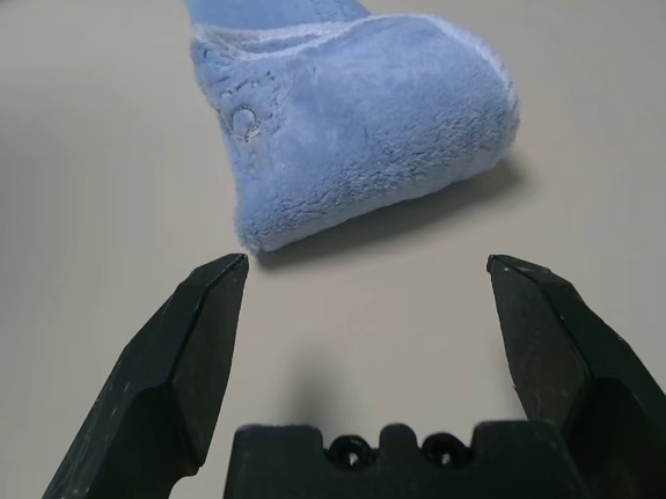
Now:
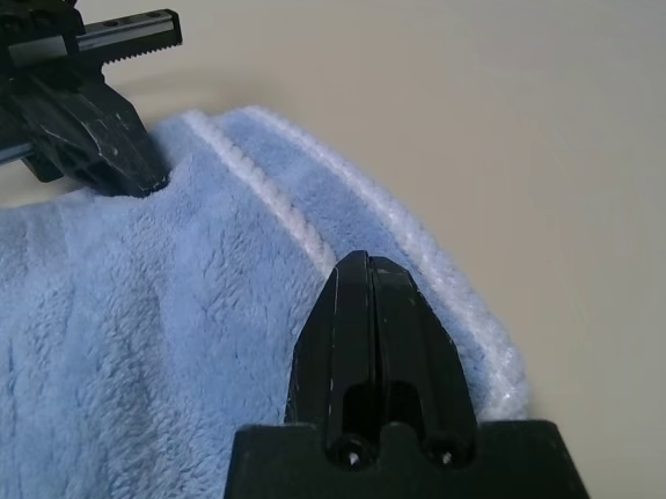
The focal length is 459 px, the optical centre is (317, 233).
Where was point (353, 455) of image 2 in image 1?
on the gripper
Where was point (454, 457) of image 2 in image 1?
on the gripper
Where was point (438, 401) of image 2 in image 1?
on the gripper
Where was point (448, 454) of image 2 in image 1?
on the gripper
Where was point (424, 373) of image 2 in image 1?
on the gripper
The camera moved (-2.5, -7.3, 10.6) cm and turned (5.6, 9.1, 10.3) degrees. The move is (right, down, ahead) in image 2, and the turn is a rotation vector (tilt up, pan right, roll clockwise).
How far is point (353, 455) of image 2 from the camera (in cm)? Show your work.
Match in image 1: it moves with the camera, so can't triangulate
Depth ≈ 6.8 cm
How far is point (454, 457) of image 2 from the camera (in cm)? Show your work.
Match in image 1: it moves with the camera, so can't triangulate
Depth ≈ 6.7 cm
